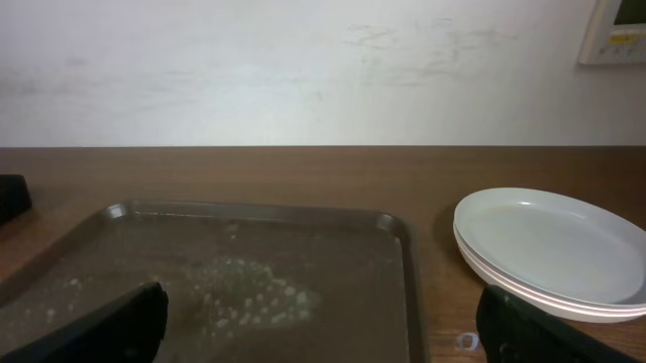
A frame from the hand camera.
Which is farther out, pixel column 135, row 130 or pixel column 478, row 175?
Pixel column 135, row 130.

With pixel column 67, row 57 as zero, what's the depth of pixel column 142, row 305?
-52.1 centimeters.

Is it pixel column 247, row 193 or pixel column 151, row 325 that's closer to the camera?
Pixel column 151, row 325.

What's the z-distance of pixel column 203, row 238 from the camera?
39.8 centimeters.

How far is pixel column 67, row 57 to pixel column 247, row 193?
45.4 centimeters.

